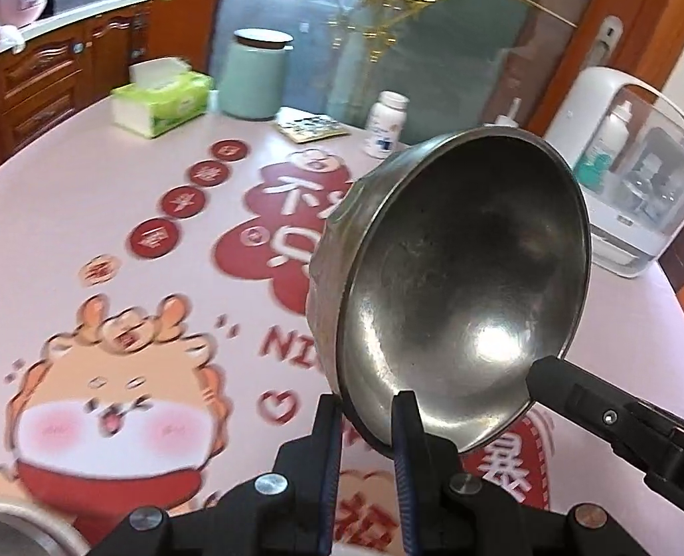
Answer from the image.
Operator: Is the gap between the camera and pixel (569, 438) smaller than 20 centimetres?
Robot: No
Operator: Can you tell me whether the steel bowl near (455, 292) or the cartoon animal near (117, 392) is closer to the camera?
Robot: The steel bowl
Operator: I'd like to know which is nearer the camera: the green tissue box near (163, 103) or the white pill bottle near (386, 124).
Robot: The green tissue box
